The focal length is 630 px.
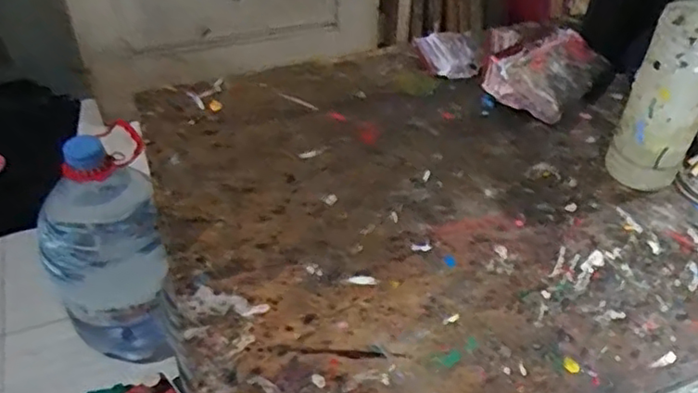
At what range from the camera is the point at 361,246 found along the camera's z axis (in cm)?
65.1

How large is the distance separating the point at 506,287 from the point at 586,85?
346 millimetres

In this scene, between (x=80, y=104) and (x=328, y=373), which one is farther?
(x=80, y=104)

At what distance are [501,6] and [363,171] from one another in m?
1.330

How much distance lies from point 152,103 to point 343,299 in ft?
1.331

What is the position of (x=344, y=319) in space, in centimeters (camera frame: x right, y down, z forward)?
(-0.4, 11.7, 59.4)

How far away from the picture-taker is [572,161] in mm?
740

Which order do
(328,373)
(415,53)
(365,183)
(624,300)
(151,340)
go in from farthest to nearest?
(151,340)
(415,53)
(365,183)
(624,300)
(328,373)

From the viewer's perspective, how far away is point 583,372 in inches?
21.79

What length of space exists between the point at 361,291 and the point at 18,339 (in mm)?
973

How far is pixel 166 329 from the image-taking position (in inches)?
47.43

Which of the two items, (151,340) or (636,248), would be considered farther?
(151,340)

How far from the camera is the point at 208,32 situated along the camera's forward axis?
1693mm

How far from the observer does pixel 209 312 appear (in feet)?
1.970

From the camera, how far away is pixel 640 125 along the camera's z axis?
0.672 metres

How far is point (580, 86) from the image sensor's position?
2.669 ft

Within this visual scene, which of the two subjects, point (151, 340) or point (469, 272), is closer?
point (469, 272)

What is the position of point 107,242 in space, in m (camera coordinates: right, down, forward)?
(-0.415, 0.080, 1.108)

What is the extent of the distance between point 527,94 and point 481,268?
0.246 metres

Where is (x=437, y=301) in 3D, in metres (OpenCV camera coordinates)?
(0.086, 0.102, 0.605)

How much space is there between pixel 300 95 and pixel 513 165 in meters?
0.288

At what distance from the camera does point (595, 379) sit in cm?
54.9

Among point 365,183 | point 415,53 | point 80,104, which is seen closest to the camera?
point 365,183
